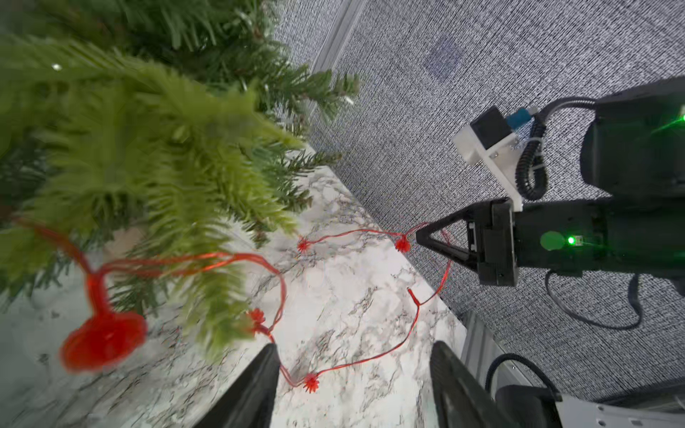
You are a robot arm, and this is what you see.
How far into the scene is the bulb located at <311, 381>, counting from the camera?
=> 0.297 meters
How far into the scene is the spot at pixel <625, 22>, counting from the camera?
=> 0.387 meters
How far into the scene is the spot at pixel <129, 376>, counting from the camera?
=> 0.215 meters
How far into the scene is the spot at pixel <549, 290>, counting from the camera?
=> 0.515 meters
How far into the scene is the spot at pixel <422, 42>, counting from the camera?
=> 0.545 meters
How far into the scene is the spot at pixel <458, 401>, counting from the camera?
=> 0.061 meters
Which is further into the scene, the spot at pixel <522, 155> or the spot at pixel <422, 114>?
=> The spot at pixel <422, 114>
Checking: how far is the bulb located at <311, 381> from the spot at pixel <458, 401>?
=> 0.287 meters
